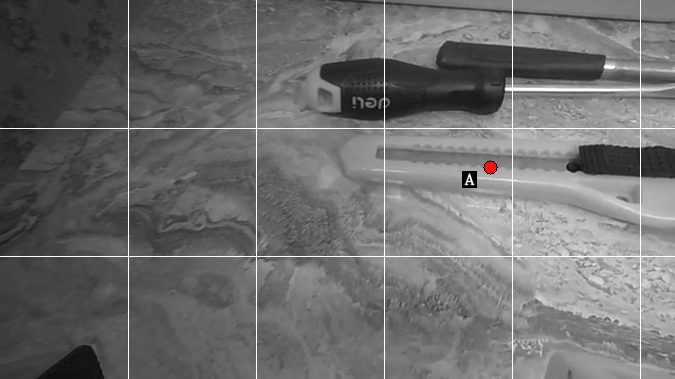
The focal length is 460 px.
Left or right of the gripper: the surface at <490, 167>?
right
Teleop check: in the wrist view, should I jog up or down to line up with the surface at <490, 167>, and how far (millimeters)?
up 1
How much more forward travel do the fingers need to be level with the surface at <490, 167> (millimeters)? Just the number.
122
